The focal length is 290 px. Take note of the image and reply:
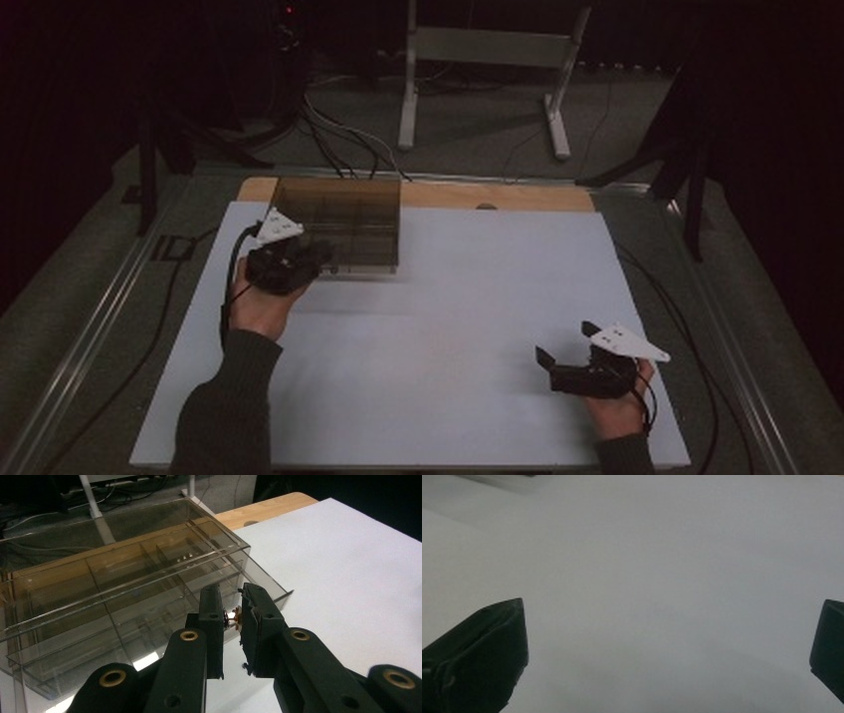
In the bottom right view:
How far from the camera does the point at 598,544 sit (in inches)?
9.79

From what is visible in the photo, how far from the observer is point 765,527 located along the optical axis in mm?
256

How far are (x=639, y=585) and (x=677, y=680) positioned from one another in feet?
0.256

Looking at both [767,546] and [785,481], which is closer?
[767,546]

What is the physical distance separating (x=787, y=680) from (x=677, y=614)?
0.242 ft

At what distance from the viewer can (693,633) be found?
0.182 m

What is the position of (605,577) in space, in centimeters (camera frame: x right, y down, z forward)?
(-2.1, -1.3, 22.1)

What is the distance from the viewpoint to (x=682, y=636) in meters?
0.181

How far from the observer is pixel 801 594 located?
0.200 m

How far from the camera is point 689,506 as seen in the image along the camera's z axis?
0.939ft

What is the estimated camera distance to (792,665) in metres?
0.163

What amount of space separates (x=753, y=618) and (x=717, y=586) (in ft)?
0.114

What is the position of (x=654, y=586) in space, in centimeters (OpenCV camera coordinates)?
(1.6, -0.5, 21.1)

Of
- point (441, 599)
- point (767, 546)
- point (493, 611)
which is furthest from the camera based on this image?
point (767, 546)

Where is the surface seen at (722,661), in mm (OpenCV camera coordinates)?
(52, 39, 167)

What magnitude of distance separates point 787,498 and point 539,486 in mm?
265

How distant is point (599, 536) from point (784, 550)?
15.5cm

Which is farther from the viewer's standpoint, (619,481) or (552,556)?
(619,481)

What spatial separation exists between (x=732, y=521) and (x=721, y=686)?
16.6 cm

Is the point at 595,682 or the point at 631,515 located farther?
the point at 631,515

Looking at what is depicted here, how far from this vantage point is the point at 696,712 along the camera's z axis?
148 millimetres

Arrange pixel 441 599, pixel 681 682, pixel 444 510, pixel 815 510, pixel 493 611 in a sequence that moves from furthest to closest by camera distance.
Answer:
1. pixel 444 510
2. pixel 815 510
3. pixel 441 599
4. pixel 681 682
5. pixel 493 611

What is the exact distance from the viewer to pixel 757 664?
0.165 meters
